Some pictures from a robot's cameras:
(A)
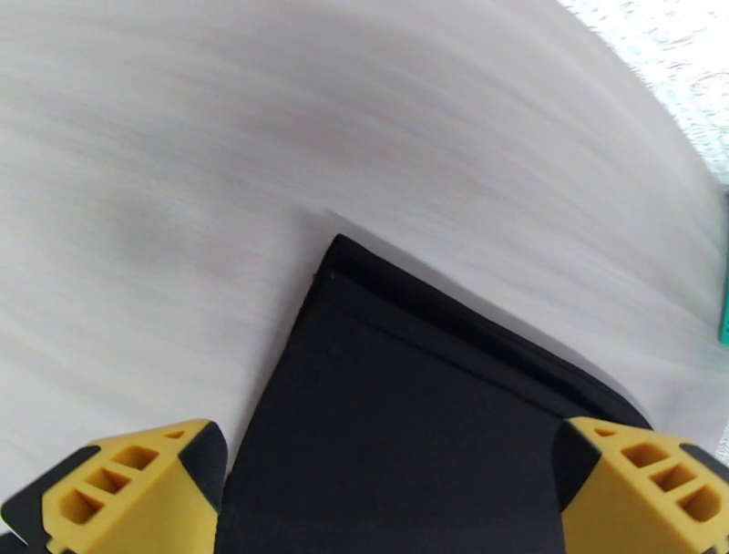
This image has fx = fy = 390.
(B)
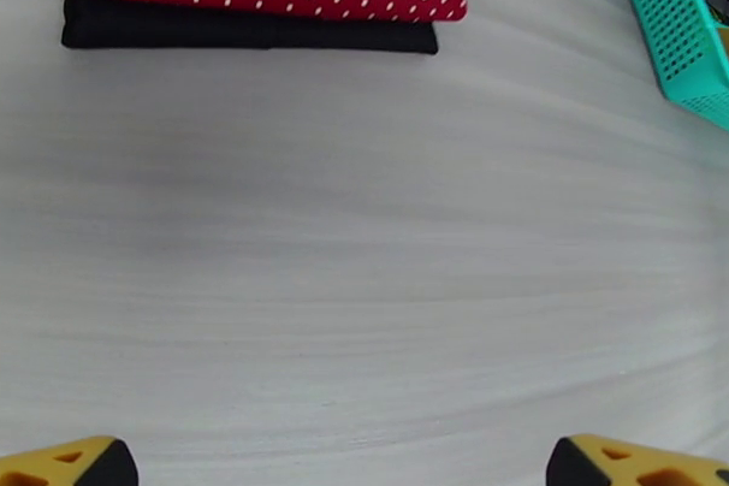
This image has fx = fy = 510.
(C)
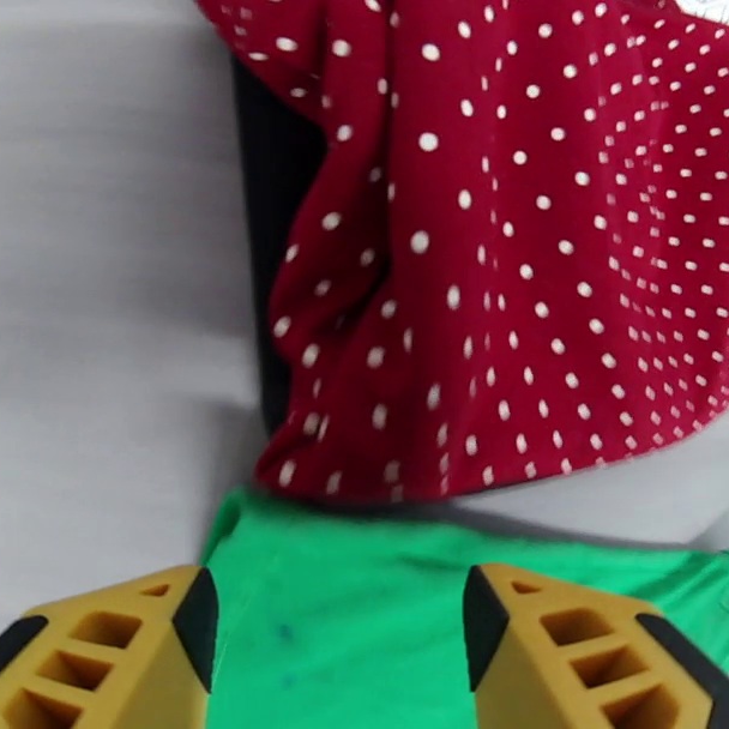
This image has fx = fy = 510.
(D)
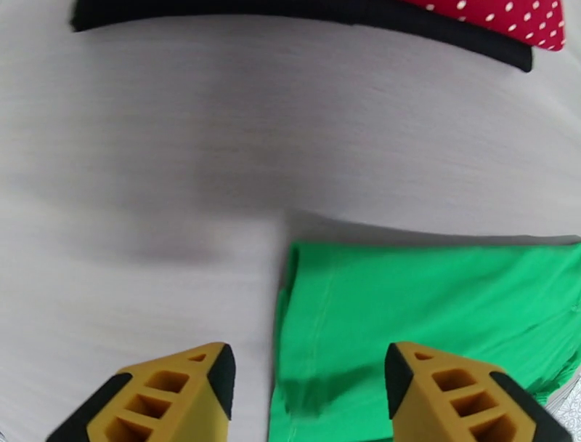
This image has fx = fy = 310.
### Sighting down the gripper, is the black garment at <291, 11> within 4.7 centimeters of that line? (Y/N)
N

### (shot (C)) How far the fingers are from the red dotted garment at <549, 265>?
Around 9.8 centimeters, I'd say.

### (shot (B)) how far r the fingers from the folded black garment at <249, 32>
The folded black garment at <249, 32> is 23.8 centimeters away.

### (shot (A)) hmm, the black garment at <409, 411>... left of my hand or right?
I'm going with right.

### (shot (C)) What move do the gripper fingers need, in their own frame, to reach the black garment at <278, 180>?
About 1.6 centimeters left, 6.4 centimeters up and 9.2 centimeters forward.

